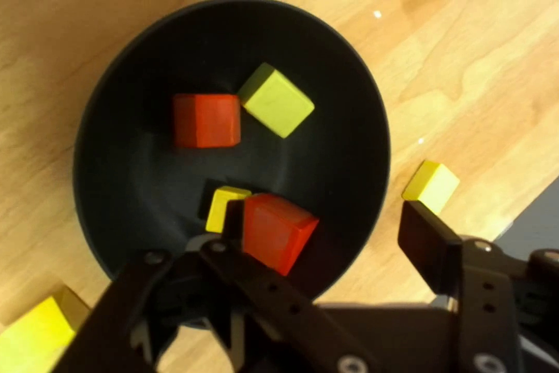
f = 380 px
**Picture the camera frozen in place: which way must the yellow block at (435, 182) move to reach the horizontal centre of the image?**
left

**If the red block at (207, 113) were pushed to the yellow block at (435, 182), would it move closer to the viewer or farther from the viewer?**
farther

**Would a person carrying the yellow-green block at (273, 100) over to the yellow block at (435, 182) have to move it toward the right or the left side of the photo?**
right

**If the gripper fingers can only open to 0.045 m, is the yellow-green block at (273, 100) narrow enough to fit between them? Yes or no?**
yes

